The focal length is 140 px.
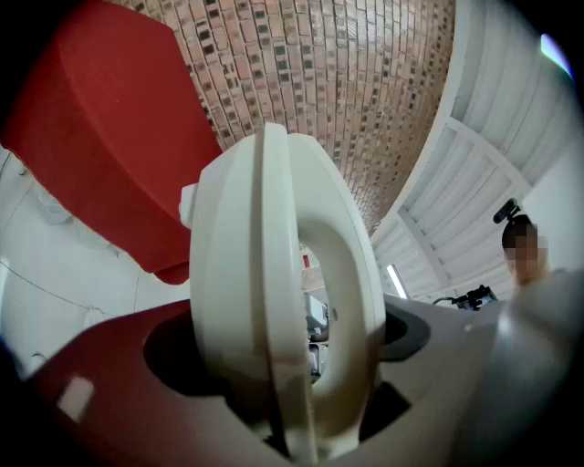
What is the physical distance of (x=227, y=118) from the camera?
0.545 m

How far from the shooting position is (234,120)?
56.8cm

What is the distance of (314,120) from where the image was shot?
693mm

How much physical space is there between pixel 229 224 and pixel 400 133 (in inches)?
60.71

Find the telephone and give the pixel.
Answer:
(273, 291)

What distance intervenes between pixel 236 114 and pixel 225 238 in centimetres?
82.2

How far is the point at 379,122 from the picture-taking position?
774 millimetres

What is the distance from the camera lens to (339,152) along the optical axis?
936 mm

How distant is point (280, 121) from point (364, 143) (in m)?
0.691

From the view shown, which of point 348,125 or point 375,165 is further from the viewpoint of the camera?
point 375,165

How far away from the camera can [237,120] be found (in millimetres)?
575

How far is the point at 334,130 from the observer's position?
0.778 meters

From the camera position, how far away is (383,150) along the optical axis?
1008 millimetres

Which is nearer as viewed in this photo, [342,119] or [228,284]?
[228,284]

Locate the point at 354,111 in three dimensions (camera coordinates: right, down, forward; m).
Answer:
(0.391, -0.790, 0.683)

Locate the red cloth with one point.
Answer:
[100,138]

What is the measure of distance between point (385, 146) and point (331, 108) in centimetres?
67.5

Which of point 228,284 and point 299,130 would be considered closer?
point 228,284

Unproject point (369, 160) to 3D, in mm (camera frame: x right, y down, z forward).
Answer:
(679, -654, 1083)
